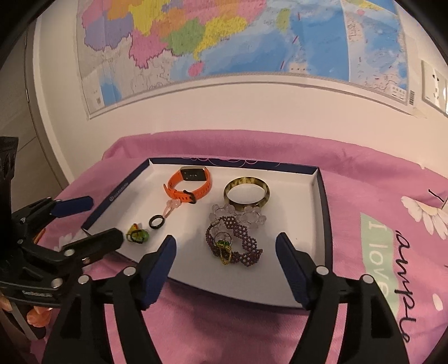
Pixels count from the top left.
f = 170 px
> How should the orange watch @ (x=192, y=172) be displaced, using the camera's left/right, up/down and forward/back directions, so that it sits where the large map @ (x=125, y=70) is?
left: 20.7 cm, up: 28.7 cm, forward: 3.8 cm
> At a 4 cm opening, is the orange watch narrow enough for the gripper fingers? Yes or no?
no
